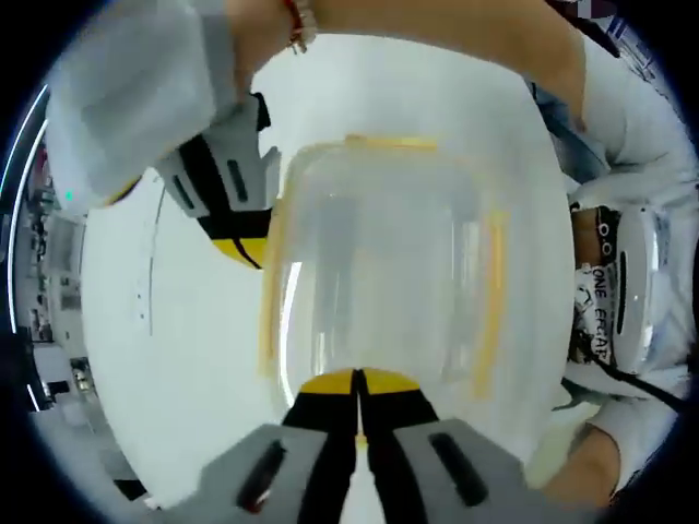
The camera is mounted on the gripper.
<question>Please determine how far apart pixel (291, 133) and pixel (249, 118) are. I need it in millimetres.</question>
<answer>178 millimetres</answer>
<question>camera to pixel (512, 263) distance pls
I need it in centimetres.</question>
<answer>18.0 centimetres</answer>
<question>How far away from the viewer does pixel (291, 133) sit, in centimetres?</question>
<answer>22.8 centimetres</answer>
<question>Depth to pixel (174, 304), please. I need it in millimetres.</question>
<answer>232 millimetres</answer>
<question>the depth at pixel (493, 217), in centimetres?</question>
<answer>18.8 centimetres</answer>
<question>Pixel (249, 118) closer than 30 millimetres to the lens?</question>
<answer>no</answer>
